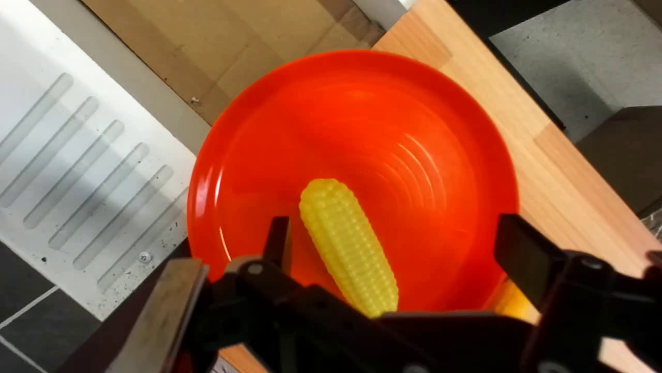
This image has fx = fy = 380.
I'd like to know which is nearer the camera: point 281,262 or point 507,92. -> point 281,262
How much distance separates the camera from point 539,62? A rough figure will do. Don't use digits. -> eight hundred fourteen millimetres
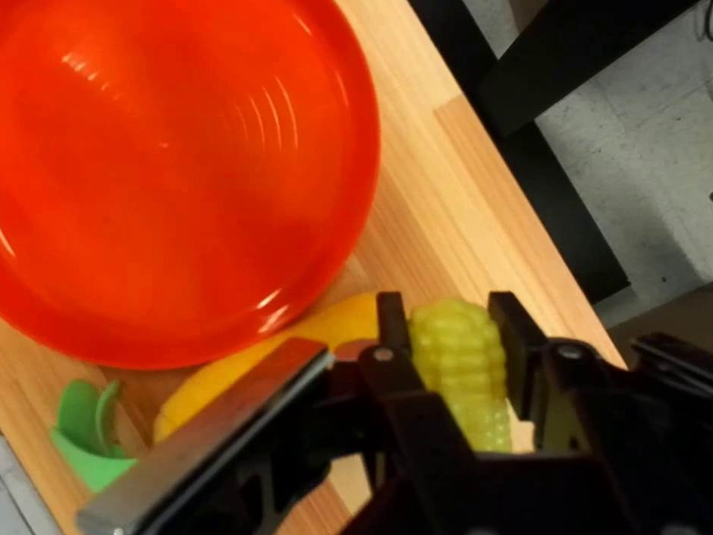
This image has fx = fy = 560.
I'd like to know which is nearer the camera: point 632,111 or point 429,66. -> point 429,66
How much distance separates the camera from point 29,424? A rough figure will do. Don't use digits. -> two hundred forty-five millimetres
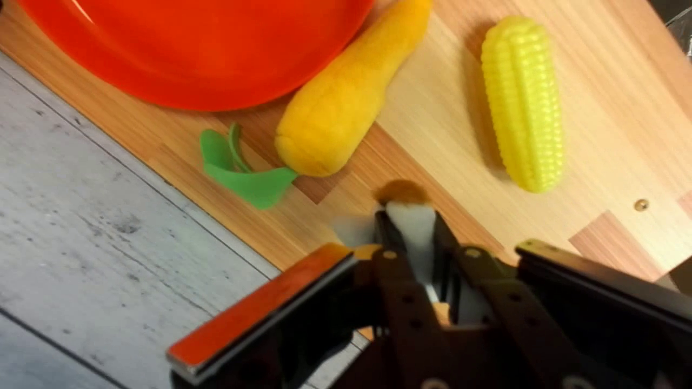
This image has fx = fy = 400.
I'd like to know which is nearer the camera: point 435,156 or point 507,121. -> point 507,121
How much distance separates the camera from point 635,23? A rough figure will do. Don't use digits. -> two hundred eight millimetres
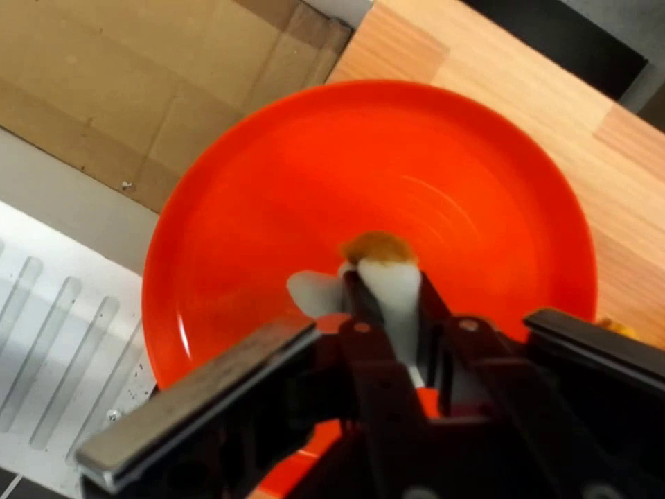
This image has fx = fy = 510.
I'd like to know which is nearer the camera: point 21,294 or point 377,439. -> point 377,439
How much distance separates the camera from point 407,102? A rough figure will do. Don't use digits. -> two hundred one millimetres
